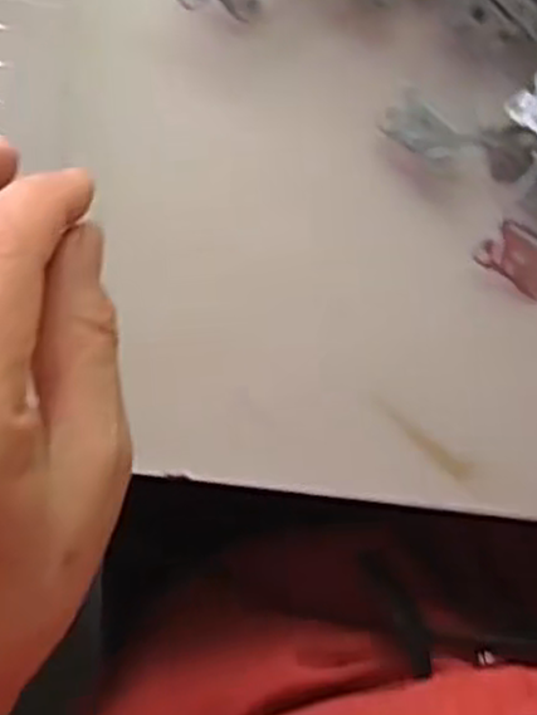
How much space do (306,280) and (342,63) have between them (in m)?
0.087

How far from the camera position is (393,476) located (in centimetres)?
36.4

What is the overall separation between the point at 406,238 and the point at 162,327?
0.335 ft

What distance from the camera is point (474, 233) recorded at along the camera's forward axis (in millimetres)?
355

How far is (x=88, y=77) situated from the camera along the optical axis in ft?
1.140

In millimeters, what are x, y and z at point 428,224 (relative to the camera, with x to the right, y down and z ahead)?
(63, -53, 356)

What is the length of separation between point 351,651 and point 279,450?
0.096 metres

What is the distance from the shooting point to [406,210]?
1.166ft

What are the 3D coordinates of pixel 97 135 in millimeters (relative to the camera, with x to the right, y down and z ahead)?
(-67, -88, 352)

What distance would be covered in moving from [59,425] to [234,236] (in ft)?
0.461

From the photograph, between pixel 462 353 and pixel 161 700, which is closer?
pixel 462 353

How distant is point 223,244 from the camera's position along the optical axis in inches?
14.18

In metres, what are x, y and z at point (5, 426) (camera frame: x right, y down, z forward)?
(-0.059, 0.015, 0.214)

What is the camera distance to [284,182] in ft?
1.169

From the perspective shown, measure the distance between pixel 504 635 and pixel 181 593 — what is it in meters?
0.144

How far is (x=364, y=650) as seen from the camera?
398 mm

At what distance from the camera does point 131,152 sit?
35.2cm

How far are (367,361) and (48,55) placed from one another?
173 mm

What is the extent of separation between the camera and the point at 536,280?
1.149ft
